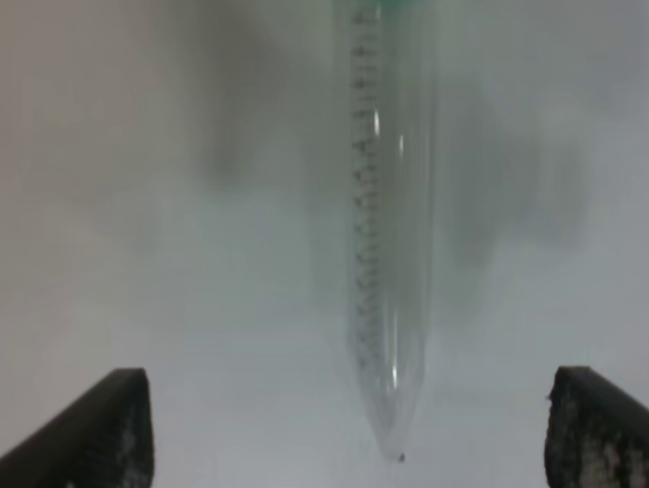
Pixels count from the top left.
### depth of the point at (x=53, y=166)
15.9 centimetres.

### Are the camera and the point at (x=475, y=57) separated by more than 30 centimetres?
No.

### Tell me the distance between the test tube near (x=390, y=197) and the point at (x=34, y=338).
9.7 centimetres.

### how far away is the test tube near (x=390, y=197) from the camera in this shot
15.5 centimetres.

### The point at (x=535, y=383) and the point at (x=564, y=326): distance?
1.6 centimetres.

